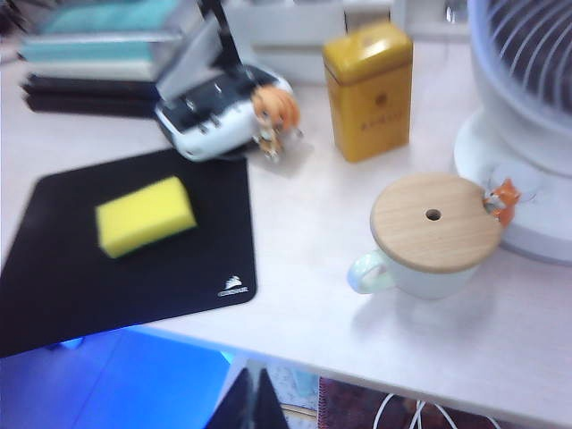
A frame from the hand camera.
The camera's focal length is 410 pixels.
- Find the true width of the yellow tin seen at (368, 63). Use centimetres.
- Approximately 8.8cm.
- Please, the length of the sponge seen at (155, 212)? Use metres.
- About 0.106m.
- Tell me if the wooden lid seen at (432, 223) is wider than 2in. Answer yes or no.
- yes
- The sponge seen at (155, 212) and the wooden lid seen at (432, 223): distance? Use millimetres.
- approx 302mm
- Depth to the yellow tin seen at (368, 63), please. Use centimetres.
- The depth is 41.1cm.
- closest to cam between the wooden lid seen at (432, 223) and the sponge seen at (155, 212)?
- Should be the wooden lid.
